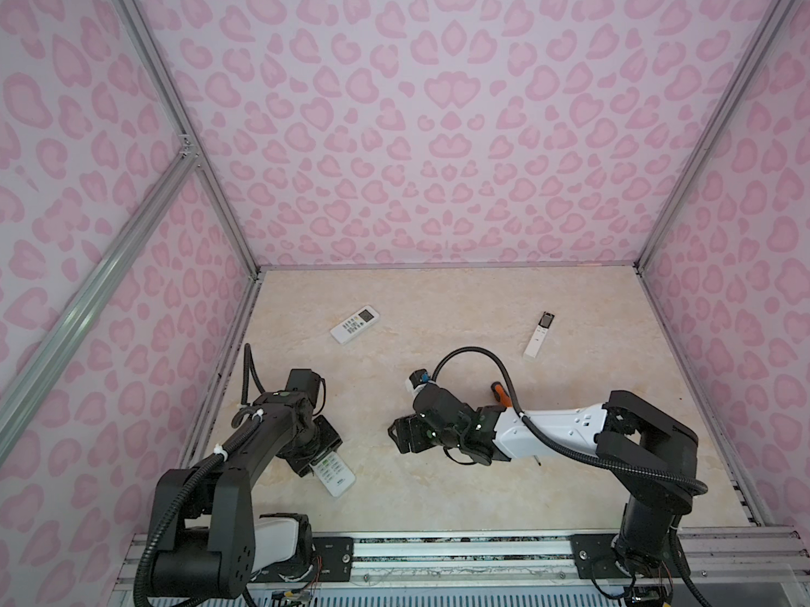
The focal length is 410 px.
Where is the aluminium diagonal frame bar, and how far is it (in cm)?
(13, 395), 53.2 cm
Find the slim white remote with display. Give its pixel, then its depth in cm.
(541, 330), 106.0 cm
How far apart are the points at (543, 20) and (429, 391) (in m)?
0.741
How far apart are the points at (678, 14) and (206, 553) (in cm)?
113.7
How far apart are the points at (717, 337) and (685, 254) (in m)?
0.237
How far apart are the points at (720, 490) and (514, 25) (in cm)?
102.2
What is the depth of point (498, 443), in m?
0.615
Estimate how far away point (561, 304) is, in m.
1.144
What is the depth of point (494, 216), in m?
1.134
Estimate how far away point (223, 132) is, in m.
0.939
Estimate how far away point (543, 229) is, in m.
1.177
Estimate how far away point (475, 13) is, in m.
0.785
